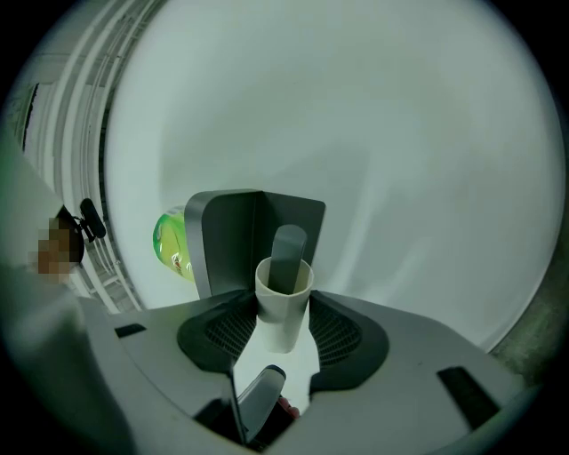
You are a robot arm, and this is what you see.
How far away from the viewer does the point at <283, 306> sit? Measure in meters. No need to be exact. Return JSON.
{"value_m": 0.08}

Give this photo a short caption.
Gripper holding a pale cup-like object near a grey holder and a green package

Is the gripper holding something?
Yes, a pale cup-like object

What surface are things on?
A plain white surface

